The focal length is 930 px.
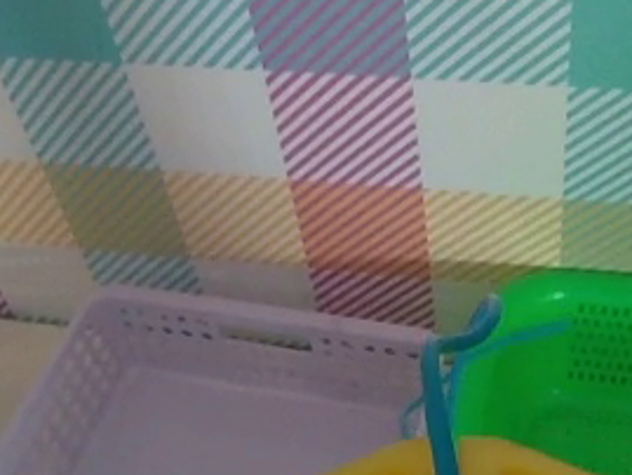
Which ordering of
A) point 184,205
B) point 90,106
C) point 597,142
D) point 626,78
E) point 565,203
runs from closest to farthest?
point 626,78
point 597,142
point 565,203
point 90,106
point 184,205

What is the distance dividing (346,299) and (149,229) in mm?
148

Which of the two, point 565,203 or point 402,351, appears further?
point 402,351

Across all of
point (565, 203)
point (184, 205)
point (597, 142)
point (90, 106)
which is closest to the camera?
point (597, 142)

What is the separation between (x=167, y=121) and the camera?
587 mm

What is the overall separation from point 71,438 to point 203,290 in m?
0.134

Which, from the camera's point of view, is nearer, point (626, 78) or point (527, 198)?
point (626, 78)

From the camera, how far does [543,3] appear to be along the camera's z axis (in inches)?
17.80

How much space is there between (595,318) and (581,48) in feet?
0.665

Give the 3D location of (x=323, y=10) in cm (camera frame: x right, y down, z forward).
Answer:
(0.4, -12.2, 49.2)

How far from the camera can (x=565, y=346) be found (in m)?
0.617

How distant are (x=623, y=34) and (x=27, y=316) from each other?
546 millimetres

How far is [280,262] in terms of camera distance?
66.5 centimetres

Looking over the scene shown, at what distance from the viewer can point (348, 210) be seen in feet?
1.992

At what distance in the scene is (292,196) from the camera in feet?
2.003

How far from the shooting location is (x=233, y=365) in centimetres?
68.3

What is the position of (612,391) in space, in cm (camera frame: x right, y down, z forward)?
(20.4, 10.6, 62.9)

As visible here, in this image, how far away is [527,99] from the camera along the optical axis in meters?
0.502

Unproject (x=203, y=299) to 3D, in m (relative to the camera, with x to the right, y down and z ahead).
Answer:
(-0.075, 0.041, 0.652)

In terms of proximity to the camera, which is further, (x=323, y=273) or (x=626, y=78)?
(x=323, y=273)

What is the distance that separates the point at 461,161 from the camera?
54.9 cm

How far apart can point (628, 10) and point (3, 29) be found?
1.184 feet

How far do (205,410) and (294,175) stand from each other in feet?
0.641
